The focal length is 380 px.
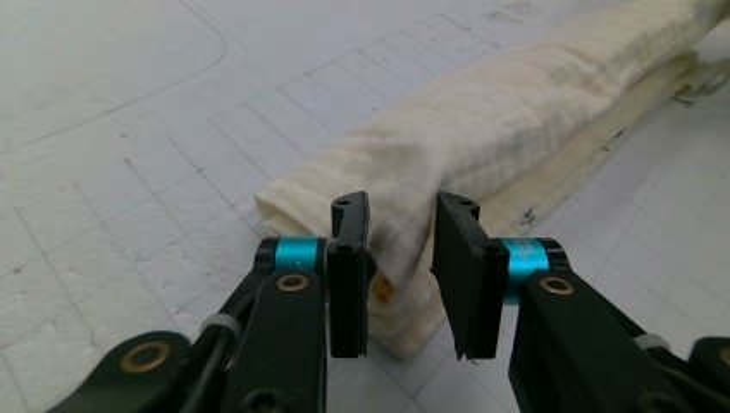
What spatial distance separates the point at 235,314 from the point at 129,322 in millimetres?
75

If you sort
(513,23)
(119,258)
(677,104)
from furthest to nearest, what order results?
1. (513,23)
2. (677,104)
3. (119,258)

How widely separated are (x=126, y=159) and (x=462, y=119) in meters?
0.136

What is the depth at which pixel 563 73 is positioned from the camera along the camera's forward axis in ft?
0.487

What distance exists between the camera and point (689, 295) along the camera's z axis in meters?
0.150

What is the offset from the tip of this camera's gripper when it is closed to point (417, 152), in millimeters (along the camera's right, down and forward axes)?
(7, -24, 2)

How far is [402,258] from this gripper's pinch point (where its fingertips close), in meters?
0.015

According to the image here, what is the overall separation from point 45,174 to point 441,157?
152 mm

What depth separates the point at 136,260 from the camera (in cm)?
13.0

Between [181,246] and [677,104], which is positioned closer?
[181,246]

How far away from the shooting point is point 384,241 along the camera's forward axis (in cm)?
10.3

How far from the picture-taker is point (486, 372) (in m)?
0.122

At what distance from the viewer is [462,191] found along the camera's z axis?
0.116 m

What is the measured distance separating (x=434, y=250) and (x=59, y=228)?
133 millimetres

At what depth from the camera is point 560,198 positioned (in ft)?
0.561

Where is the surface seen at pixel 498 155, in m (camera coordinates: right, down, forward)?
(0.043, -0.017, 0.121)

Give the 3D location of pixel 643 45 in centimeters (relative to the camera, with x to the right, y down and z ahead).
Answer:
(12.6, -7.3, 16.8)

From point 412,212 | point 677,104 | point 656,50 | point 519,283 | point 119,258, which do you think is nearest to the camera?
point 519,283

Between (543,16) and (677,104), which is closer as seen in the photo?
(677,104)

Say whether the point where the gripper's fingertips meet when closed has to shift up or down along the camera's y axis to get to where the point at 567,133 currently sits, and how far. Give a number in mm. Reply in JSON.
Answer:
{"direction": "up", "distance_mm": 35}

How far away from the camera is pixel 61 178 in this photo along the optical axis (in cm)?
14.6

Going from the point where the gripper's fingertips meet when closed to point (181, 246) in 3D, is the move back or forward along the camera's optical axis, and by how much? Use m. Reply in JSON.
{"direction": "forward", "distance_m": 0.022}

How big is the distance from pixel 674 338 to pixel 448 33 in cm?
20.5

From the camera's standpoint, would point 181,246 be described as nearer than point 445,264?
No

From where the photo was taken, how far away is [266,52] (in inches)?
8.27

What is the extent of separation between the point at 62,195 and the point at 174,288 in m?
0.062

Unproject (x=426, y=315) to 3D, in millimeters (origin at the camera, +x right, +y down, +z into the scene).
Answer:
(18, 32, 111)
